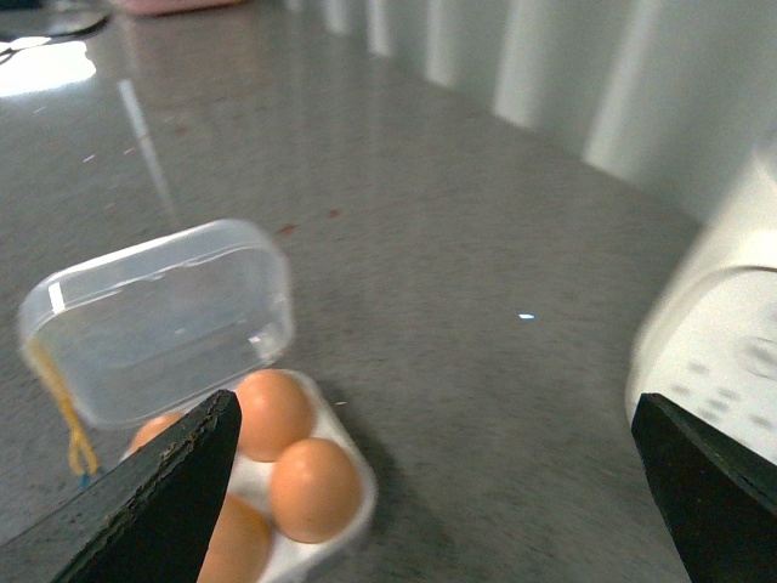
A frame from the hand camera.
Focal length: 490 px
How far does the arm still need to advance before the fingertips are even with the egg at <313, 480>?
A. 0.06m
B. 0.09m
A

In the robot's wrist image, does the tool tip move up or down to aim at the egg at <313, 480>?
A. down
B. up
A

Where's the egg at <313, 480> relative to the claw, left or right?
A. left
B. right
A

